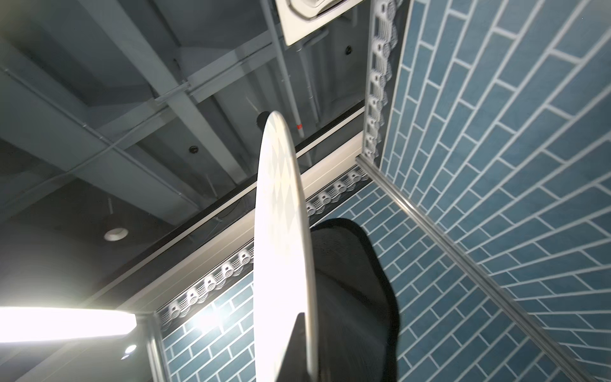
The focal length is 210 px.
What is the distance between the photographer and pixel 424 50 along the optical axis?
0.434 metres

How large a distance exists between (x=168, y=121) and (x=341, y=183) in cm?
145.8

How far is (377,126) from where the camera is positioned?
2.296 ft

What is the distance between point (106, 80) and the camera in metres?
1.501

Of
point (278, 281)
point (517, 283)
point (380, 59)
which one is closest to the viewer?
point (278, 281)

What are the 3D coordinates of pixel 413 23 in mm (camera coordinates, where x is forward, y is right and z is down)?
(421, 206, -321)

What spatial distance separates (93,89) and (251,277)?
1.785 metres

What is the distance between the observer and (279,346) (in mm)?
126

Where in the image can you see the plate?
(281, 215)

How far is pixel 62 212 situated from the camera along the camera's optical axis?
1693 millimetres

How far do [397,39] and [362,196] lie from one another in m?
0.490

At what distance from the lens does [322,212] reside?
0.825m

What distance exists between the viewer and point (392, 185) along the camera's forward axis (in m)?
0.821

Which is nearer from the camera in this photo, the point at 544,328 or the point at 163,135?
the point at 544,328

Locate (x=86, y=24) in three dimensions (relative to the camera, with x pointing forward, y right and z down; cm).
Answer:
(131.9, -136.8, -99.5)

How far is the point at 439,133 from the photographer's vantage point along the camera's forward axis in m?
0.514

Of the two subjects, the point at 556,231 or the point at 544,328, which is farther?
the point at 544,328

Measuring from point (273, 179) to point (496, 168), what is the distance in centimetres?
50.9
